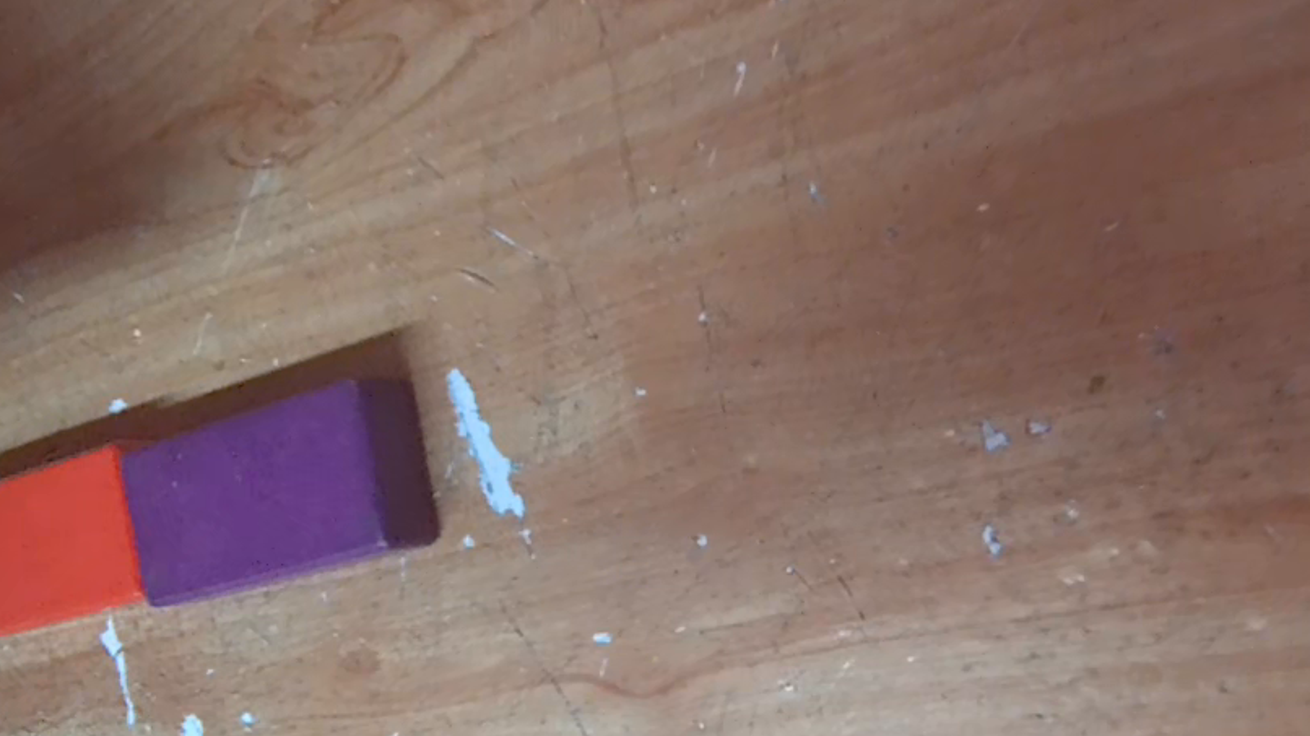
How wide is the purple block at pixel (290,491) from the gripper's point of view (m)? Round it. 0.03
how far is it the orange-red block at pixel (30,545) to the purple block at pixel (290,491)
Measure in m. Round it. 0.07
